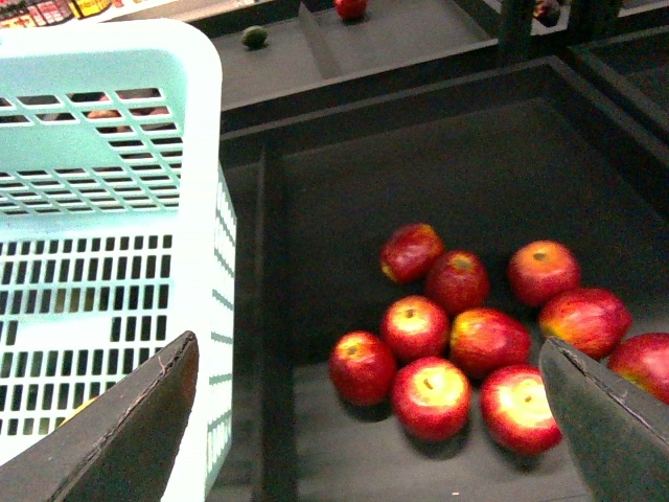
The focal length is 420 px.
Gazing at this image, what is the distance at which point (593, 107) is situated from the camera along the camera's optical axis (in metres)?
0.69

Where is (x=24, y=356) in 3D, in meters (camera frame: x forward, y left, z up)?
(0.377, 0.284, -0.092)

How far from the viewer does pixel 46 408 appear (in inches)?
14.16

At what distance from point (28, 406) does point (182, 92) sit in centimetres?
31.5

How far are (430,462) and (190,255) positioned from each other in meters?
0.35

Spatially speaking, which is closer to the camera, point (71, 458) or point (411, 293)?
point (71, 458)

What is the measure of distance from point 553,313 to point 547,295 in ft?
0.10

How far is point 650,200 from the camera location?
58.8cm

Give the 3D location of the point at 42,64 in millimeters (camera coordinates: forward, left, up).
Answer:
(224, 159, 104)

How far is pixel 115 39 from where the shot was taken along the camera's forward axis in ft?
0.71

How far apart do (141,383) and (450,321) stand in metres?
0.45

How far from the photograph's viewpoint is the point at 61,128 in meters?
0.27

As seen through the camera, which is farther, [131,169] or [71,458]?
[131,169]

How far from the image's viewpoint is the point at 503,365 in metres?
0.42

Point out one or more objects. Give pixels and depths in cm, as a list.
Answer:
- dark tray [315,209]: 69.4 cm

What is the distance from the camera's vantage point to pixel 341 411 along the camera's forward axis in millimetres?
474

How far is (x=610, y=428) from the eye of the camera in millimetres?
77

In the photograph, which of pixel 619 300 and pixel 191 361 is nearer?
pixel 191 361
